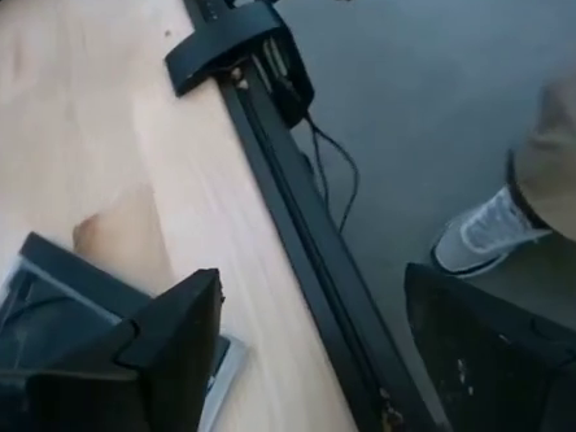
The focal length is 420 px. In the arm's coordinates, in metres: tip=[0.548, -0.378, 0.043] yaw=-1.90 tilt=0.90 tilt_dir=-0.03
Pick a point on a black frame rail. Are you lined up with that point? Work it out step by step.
Black frame rail: at (387, 404)
Going straight down, the gripper lands at: (332, 300)
Offset right in the image ≈ 0.013 m
Offset up in the image ≈ -0.029 m
Image right, in the arm's axes = (cos(yaw), sin(yaw)) = (cos(-1.90), sin(-1.90)) = (-0.323, -0.946)
Image up, in the arm's axes = (-sin(yaw), cos(yaw)) = (0.946, -0.323)
Move = offset right × image right + offset up × image up = 0.013 × (-0.323, -0.946) + (-0.029) × (0.946, -0.323) = (-0.032, -0.003) m
Target = tip + move = (0.548, -0.378) + (-0.032, -0.003) = (0.516, -0.381) m
Distance to move = √((-0.032)² + (-0.003)²) = 0.032 m
Lined up (within 0.02 m)? 0.032 ≥ 0.02, so no
